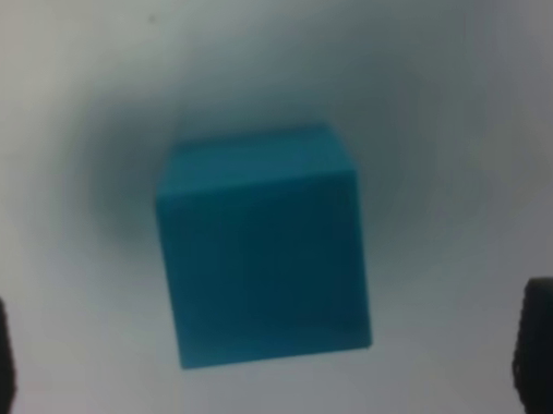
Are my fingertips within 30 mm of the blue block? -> Yes
